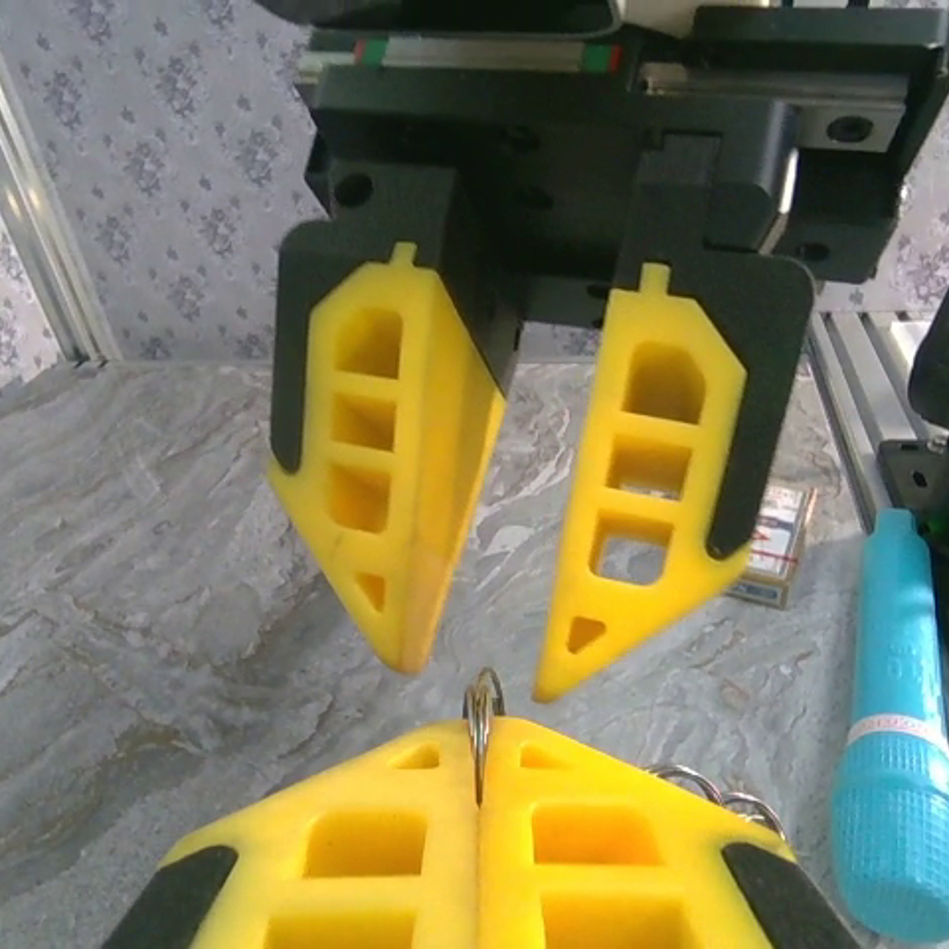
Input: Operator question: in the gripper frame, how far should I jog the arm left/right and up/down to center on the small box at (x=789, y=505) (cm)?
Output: right: 18.0 centimetres, then down: 13.1 centimetres
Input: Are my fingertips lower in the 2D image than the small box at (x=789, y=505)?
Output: yes
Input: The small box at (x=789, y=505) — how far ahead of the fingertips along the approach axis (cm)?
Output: roughly 32.0 centimetres
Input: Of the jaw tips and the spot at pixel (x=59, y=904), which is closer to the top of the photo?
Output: the jaw tips
